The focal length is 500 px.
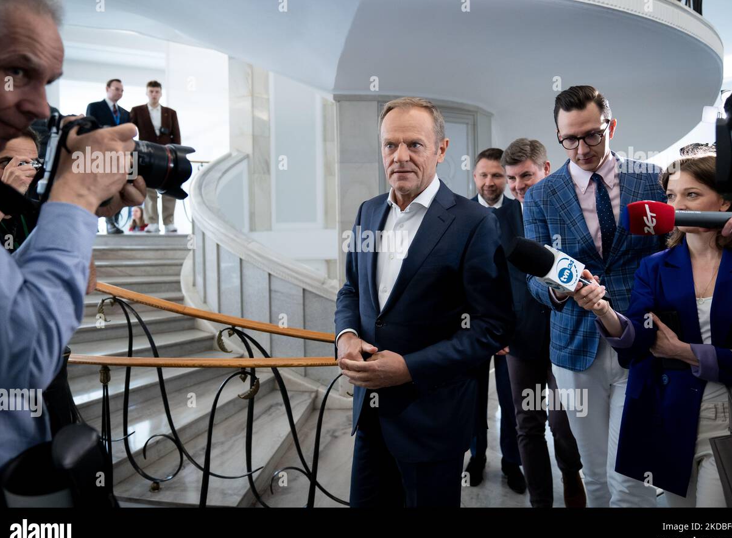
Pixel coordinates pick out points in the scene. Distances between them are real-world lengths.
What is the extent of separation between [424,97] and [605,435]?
4603mm

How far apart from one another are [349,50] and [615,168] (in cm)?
327

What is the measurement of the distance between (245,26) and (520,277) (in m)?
3.34

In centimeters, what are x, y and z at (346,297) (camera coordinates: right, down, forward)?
(-7, 10, 169)

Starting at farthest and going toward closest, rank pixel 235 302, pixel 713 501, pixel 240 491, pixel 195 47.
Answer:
pixel 195 47 > pixel 235 302 > pixel 240 491 > pixel 713 501

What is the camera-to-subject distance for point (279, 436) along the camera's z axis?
346 centimetres

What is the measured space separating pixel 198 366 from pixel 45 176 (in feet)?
4.12

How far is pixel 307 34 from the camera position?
434 cm

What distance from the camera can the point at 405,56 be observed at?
4.63 meters

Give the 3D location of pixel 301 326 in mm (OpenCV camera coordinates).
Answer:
(-605, 545, 4713)

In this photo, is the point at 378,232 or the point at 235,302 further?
the point at 235,302

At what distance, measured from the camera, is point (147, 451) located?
2907mm

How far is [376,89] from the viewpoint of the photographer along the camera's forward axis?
5.27 meters

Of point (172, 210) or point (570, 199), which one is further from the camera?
point (172, 210)

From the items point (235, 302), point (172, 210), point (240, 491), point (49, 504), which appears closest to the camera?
point (49, 504)

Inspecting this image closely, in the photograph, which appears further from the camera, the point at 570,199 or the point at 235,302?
the point at 235,302

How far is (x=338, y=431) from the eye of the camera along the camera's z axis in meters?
4.05

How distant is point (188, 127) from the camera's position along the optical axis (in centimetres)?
910

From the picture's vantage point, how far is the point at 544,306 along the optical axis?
237 centimetres

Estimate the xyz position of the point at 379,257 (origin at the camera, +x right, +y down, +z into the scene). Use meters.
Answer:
(0.04, -0.04, 1.55)

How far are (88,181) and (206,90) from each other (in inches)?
365

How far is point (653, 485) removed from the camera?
4.62 ft
